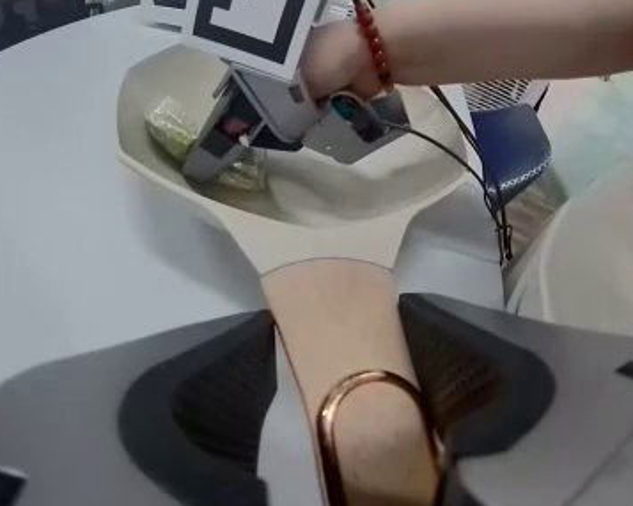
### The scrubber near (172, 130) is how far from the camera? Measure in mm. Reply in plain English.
Its depth is about 195 millimetres.

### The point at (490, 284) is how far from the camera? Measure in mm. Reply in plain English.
Its depth is about 243 millimetres.

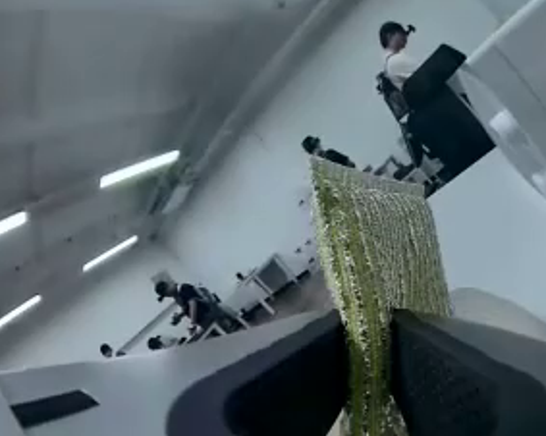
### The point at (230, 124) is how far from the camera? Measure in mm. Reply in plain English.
Its depth is about 4681 millimetres.

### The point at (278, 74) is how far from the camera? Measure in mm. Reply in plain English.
Its depth is about 4209 millimetres.

